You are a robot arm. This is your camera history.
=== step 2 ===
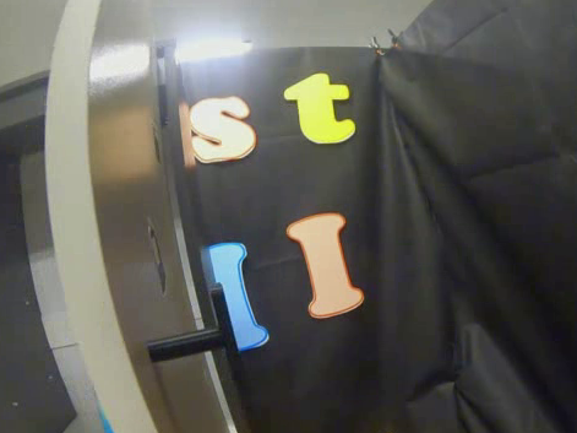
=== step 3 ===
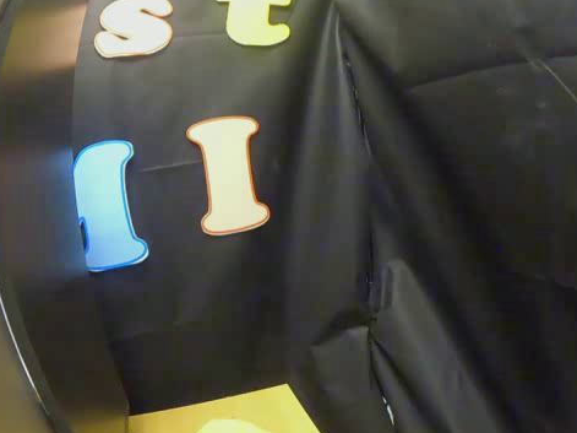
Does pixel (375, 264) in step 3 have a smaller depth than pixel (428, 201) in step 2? yes
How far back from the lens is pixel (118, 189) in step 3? 0.747 metres
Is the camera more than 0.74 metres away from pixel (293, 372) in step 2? yes
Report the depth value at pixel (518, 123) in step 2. 0.661 metres
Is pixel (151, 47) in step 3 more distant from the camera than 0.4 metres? yes
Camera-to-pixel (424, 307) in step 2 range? 0.984 metres
